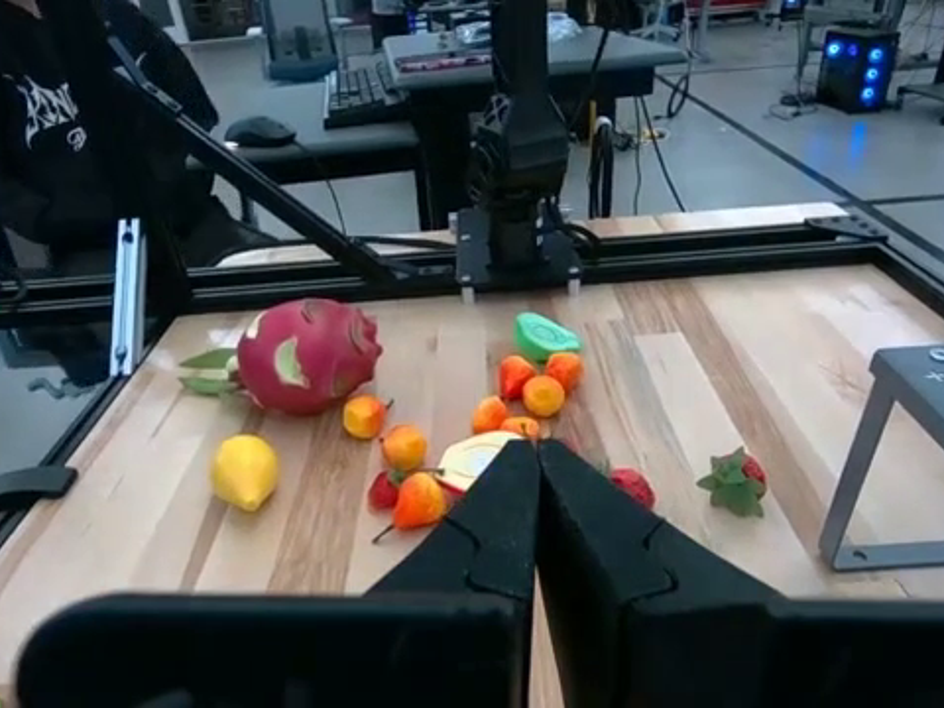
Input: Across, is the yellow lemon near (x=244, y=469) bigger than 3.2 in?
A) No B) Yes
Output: A) No
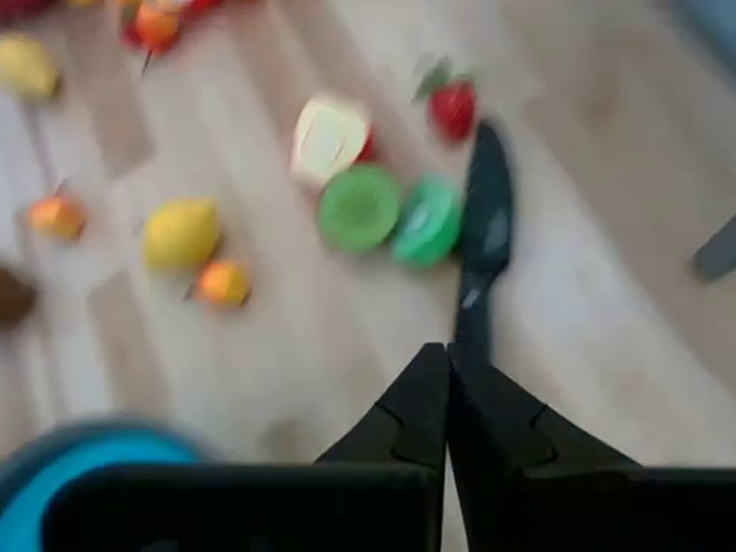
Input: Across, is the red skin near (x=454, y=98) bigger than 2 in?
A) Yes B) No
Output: B) No
